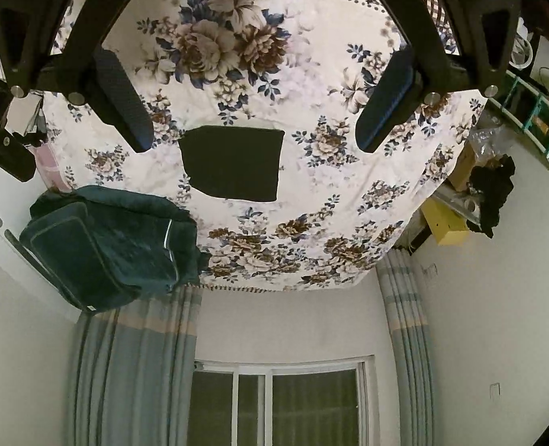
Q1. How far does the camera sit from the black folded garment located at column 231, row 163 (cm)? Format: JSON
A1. {"estimate_cm": 79.7}

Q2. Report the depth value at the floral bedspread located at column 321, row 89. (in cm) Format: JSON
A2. {"estimate_cm": 60.9}

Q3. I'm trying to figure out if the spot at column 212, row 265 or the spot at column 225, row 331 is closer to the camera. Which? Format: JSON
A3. {"estimate": "spot at column 212, row 265"}

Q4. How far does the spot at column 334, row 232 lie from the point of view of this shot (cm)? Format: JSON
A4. {"estimate_cm": 111.1}

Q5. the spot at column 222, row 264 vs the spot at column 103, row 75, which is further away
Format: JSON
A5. {"estimate": "spot at column 222, row 264"}

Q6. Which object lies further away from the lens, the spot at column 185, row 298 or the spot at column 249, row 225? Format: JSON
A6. {"estimate": "spot at column 185, row 298"}

